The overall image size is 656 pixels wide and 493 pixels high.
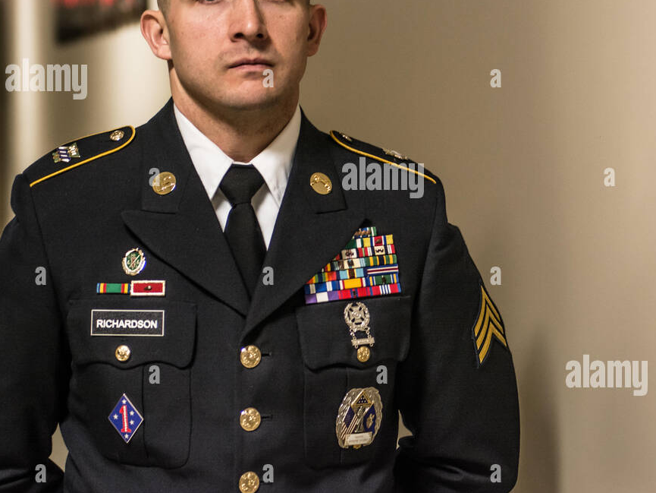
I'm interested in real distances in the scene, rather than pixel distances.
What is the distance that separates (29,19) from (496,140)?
2546 mm

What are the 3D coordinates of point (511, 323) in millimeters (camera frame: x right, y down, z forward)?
(296, 125, 1444)

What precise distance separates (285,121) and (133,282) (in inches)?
10.3

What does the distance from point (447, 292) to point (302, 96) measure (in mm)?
969

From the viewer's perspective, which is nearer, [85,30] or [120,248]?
[120,248]

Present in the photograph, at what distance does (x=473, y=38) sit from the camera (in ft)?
4.80

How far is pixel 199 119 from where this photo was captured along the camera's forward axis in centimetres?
108

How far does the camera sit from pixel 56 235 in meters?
1.07

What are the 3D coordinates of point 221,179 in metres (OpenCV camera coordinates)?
(-0.13, -0.08, 1.08)

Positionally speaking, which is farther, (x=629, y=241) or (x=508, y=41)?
(x=508, y=41)

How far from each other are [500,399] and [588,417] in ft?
0.62

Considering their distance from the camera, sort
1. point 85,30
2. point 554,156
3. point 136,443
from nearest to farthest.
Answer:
point 136,443 < point 554,156 < point 85,30

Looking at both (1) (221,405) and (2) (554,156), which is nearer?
(1) (221,405)

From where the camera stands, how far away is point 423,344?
1.13 meters

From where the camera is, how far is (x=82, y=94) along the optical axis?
2902mm

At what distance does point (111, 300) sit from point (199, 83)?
266mm

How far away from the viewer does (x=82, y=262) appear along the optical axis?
1056mm

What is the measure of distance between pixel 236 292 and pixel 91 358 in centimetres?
18

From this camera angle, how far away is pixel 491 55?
1.43 meters

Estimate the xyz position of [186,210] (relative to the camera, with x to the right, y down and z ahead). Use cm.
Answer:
(-17, -4, 107)

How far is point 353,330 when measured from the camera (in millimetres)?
1059

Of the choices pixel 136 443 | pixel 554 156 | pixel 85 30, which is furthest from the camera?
pixel 85 30

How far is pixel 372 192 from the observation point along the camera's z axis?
44.9 inches
